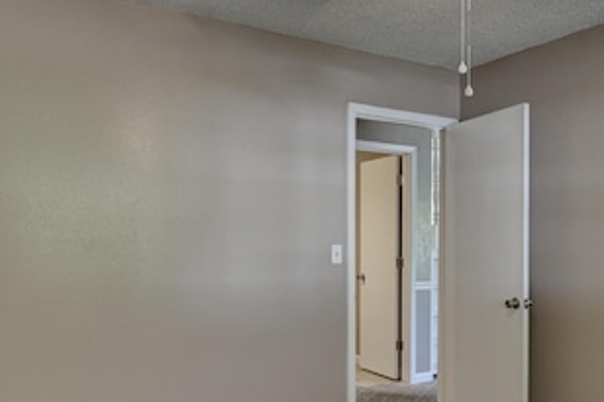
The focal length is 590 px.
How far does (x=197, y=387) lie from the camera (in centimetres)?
302

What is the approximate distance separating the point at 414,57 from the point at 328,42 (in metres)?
0.60

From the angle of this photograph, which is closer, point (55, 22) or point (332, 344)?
point (55, 22)

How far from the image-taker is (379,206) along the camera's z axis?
5865 mm

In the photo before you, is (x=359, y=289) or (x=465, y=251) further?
(x=359, y=289)

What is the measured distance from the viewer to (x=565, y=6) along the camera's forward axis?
116 inches

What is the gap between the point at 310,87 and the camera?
351 centimetres

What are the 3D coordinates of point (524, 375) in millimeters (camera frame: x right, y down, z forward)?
(1237, 969, 3135)

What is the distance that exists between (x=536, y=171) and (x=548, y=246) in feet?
1.48

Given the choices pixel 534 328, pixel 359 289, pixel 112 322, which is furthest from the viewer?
pixel 359 289

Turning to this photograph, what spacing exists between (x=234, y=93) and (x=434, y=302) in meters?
3.12

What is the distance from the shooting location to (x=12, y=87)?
273 centimetres

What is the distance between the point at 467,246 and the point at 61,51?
247 cm

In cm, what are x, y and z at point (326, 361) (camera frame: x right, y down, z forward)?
(15, 95, 341)

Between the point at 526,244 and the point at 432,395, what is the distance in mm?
2126

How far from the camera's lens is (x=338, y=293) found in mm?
3493

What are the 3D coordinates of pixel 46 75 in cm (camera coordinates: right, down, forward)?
(-113, -54, 281)

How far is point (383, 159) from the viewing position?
5855 millimetres

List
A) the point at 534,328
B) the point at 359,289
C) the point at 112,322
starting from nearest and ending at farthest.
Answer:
the point at 112,322
the point at 534,328
the point at 359,289

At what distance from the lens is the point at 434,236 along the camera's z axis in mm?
5553

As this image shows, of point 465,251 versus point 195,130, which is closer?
point 195,130

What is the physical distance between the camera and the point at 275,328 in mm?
3273

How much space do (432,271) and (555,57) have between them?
2555mm
